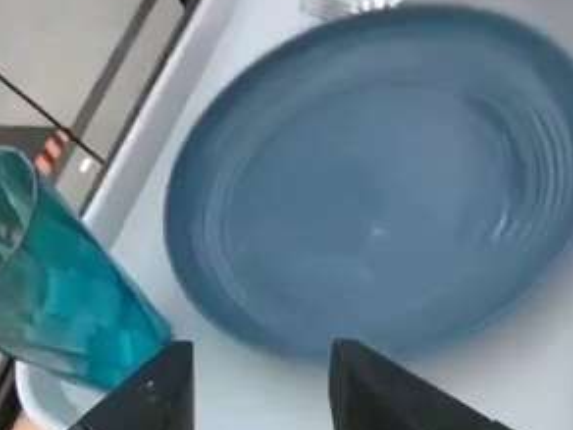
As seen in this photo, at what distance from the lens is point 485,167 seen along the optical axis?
0.385m

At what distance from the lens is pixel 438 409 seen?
77 mm

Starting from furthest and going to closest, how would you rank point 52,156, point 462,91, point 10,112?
point 10,112 > point 52,156 > point 462,91

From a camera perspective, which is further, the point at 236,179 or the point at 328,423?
the point at 236,179

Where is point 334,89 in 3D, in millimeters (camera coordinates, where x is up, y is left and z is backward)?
(85, -31, -447)

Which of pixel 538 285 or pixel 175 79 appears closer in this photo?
pixel 538 285

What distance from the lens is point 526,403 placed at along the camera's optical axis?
30.9 cm

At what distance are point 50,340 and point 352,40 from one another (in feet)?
0.915

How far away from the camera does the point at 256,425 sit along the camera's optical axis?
1.134 ft

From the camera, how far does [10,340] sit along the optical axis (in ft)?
0.953

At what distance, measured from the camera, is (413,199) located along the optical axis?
392 millimetres

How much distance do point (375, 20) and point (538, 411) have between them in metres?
0.263

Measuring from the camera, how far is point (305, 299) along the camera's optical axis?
37.9cm

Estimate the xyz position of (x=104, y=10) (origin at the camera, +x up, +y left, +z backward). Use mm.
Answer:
(750, 673, -2332)

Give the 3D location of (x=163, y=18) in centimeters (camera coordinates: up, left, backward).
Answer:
(66.1, 42.1, -216.5)

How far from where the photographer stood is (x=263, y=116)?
1.463 ft

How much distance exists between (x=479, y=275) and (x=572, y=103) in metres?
0.103

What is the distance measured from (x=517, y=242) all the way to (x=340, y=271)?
0.316 feet

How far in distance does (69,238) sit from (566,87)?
0.893 feet

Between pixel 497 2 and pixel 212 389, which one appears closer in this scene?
pixel 212 389

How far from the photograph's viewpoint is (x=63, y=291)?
294 mm

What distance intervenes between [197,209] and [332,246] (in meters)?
0.093

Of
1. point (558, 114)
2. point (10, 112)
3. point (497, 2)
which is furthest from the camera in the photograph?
point (10, 112)
